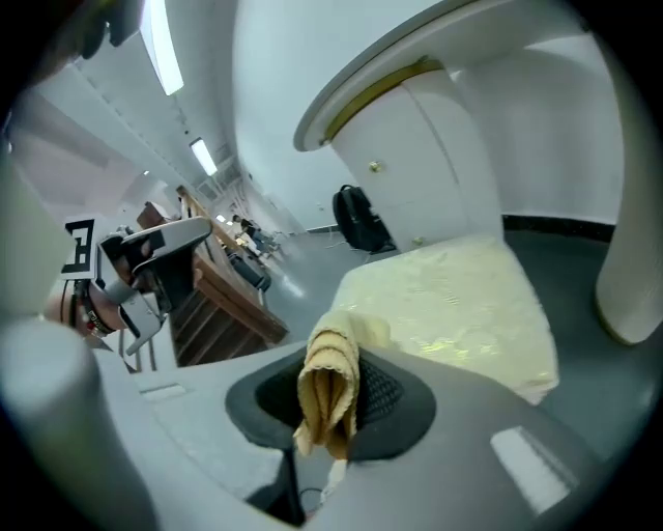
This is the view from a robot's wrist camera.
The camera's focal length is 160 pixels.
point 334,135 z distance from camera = 31.7 cm
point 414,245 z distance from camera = 42.3 cm
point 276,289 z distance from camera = 197.8 cm
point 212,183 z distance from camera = 289.9 cm
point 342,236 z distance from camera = 186.5 cm
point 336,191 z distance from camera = 143.9 cm
